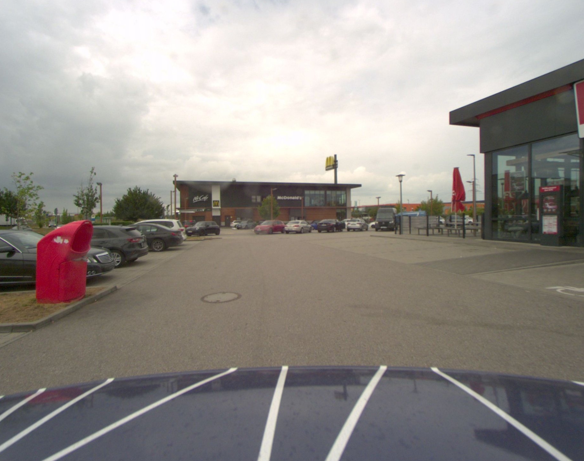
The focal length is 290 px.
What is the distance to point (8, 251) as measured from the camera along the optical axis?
7.56m

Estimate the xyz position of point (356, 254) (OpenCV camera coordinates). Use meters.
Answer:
(2.60, 0.98, 12.05)

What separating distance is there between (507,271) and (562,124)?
710 cm

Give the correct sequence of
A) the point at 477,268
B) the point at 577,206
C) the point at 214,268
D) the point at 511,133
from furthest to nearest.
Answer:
1. the point at 511,133
2. the point at 577,206
3. the point at 214,268
4. the point at 477,268

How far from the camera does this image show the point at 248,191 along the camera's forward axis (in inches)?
2418

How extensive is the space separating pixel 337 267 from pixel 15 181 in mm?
18257

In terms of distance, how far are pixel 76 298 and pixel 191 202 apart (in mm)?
55702

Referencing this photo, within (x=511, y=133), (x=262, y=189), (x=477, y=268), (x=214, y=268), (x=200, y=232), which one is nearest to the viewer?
(x=477, y=268)

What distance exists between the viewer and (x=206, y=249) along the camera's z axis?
15989mm

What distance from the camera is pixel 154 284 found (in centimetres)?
759

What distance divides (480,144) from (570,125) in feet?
10.7

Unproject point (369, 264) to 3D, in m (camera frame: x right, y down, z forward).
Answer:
(2.51, 1.10, 9.58)

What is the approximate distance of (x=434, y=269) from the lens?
8.40m

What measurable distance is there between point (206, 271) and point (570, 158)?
41.6ft

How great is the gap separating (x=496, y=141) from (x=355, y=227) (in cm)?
1998

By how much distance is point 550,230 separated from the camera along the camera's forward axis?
10.9 meters

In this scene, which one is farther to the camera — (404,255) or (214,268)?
(404,255)

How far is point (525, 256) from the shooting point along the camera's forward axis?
967 centimetres

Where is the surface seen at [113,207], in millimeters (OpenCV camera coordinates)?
(-24863, -3200, 39696)

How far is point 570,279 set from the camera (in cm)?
688

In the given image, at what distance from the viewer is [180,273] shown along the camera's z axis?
9.14 m

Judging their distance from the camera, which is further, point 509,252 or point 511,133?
point 511,133

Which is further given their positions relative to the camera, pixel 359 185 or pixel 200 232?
pixel 359 185
